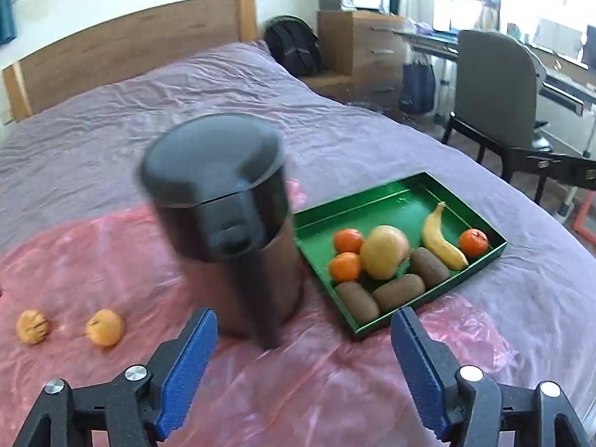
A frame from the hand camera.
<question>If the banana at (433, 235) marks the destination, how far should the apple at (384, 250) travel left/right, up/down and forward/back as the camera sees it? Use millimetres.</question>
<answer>91 millimeters to the right; 19 millimeters up; 42 millimeters forward</answer>
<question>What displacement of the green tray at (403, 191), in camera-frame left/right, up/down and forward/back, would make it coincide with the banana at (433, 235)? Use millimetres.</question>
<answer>3 millimeters to the right; 82 millimeters down; 126 millimeters back</answer>
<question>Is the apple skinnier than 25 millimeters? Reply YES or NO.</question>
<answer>NO</answer>
